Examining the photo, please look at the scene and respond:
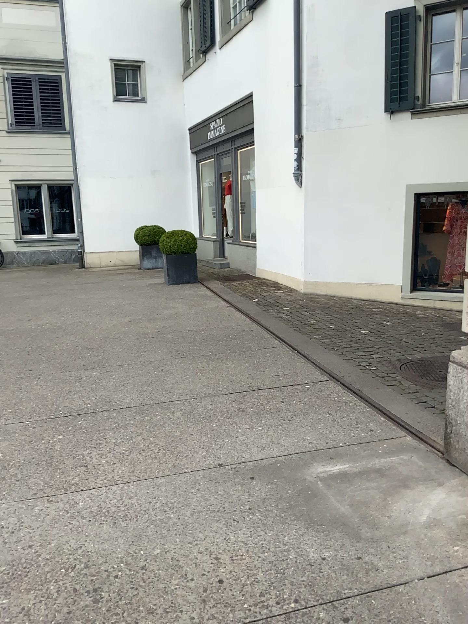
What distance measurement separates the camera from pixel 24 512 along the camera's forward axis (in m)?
2.57

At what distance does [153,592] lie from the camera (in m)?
1.99

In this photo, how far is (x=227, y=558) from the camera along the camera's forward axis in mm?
2150

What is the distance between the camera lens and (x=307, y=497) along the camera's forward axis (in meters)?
2.57

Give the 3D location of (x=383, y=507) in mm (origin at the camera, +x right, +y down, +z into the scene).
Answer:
(706, 952, 2447)

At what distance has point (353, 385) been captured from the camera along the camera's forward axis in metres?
4.04

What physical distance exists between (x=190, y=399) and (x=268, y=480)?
1323 mm

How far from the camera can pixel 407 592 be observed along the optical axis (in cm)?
191

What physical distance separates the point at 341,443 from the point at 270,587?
1.27 metres

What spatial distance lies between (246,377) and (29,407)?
1.73 metres

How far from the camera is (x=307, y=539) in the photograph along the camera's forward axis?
225 cm

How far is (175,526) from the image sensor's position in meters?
2.39

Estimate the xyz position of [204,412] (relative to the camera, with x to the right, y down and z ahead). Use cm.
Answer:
(-20, 77, 372)

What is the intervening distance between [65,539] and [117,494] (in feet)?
1.27

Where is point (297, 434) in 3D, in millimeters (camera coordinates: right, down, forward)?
(408, 816, 3287)

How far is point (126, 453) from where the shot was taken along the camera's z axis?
3137mm
